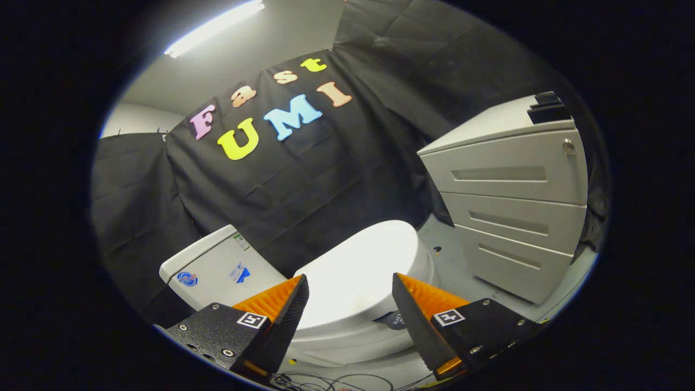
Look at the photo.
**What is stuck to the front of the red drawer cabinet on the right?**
The drawer cabinet is white, not red, and nothing seems to be stuck to its front.

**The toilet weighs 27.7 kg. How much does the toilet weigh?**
27.7 kg

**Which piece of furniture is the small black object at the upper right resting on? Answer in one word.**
Cabinet

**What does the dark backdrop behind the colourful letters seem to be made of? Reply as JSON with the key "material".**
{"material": "fabric"}

**Is pixel x=368, y=135 more than 50 cm from where the picture was taken? Reply YES or NO.**
YES

**Camera distance of pixel x=278, y=84?**
105.6 cm

**Looking at this photo, is pixel x=456, y=90 farther from the camera than the white tank @ x=218, y=266? Reply YES or NO.**
YES

**How long would a straight line from pixel x=278, y=84 to the white tank @ x=218, y=266 be?**
151.6 cm

